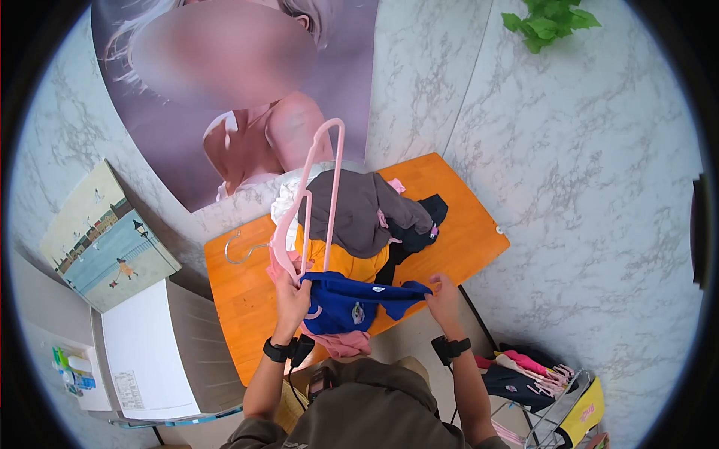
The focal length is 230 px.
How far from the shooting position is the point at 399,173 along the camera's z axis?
0.99 m

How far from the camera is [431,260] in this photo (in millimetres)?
808

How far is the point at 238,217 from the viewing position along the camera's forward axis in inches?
32.04

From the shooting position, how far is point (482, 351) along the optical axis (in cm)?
115.6

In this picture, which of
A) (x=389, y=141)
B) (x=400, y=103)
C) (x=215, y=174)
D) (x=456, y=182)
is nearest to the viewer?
(x=215, y=174)

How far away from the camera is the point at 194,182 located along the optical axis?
1.863 feet

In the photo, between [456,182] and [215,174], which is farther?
[456,182]

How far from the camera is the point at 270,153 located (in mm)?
662

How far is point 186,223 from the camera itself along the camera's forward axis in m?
0.68

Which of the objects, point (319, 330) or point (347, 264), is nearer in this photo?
point (319, 330)

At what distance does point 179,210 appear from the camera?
0.61 meters

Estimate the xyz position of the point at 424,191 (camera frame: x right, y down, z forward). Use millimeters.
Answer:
(280, -173, 954)

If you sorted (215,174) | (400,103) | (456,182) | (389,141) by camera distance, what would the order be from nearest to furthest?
(215,174) < (400,103) < (389,141) < (456,182)

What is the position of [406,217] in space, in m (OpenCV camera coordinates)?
(0.161, -0.049, 0.770)

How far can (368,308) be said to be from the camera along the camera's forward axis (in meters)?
0.65

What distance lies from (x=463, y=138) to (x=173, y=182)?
1192 millimetres

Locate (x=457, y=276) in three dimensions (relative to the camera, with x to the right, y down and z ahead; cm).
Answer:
(36.0, 16.5, 78.2)

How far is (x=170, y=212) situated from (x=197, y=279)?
526 millimetres

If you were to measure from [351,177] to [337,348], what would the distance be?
0.55 m

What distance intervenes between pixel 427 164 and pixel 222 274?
3.310ft

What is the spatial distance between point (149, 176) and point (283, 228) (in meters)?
0.53

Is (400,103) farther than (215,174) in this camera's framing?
Yes

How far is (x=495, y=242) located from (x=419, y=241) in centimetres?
36.0
